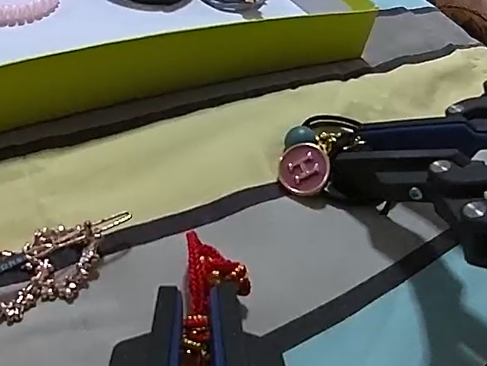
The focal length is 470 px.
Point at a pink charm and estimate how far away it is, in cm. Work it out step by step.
Pixel: (304, 171)
Edges: (297, 194), (311, 143)
Apparent size = √((311 − 297)² + (194 − 143)²) = 53 px
Actual size ≈ 2.0 cm
Distance from the camera = focal length × actual size / apparent size = 470 × 2.0 / 53 = 17.7 cm
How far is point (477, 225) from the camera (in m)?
0.114
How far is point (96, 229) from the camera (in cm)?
15.1
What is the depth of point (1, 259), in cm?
13.9
